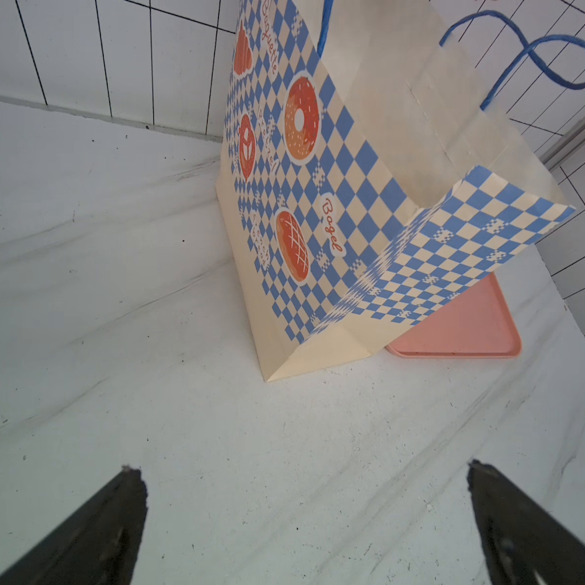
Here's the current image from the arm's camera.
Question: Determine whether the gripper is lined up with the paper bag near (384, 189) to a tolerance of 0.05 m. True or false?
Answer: false

